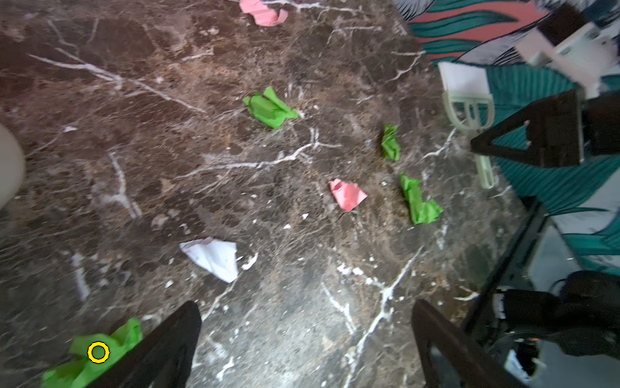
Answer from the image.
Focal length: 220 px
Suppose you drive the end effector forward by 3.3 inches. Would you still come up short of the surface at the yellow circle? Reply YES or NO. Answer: NO.
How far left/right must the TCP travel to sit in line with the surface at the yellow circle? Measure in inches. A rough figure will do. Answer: 6 to the left
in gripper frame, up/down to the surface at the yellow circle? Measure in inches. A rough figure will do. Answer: 4 down
